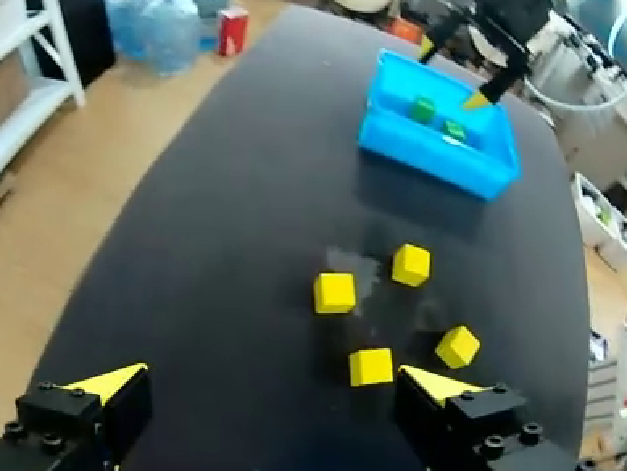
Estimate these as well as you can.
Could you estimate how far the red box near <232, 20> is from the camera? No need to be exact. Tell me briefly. 145 cm or so.
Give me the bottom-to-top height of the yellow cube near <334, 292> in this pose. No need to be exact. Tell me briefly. Its top is 3 cm up.
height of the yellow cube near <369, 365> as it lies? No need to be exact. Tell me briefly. Its top is 3 cm up.
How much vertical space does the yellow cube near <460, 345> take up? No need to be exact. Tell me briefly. It's 3 cm tall.
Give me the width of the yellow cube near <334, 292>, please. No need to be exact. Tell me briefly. My estimate is 4 cm.
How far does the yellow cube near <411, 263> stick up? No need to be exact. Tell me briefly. It stands 3 cm high.
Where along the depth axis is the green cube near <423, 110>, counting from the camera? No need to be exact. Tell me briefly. Looks like 45 cm.
